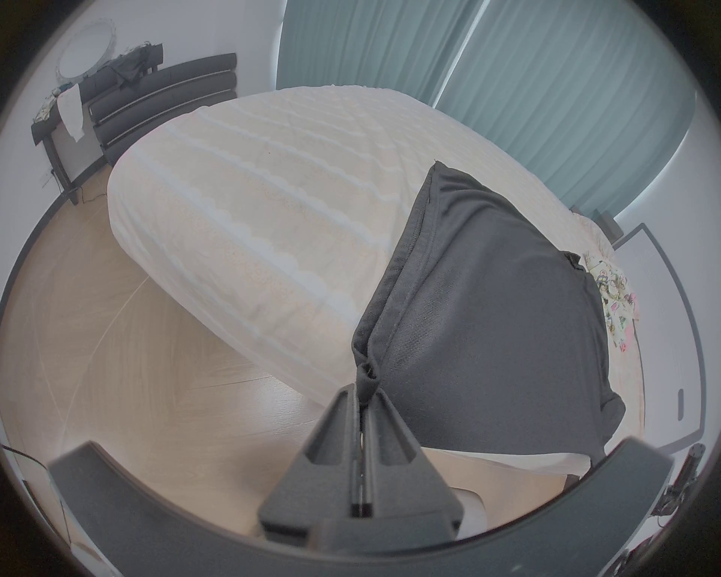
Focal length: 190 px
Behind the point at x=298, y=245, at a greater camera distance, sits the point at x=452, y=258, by 3.4 centimetres.
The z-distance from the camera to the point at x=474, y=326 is 17.5 centimetres.
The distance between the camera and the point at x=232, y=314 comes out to 16.9 centimetres.
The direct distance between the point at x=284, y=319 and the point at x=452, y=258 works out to 18.0 centimetres.
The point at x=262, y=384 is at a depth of 46.5 centimetres.
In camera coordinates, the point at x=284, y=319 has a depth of 14.8 centimetres.
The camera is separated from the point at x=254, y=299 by 15.1 centimetres.
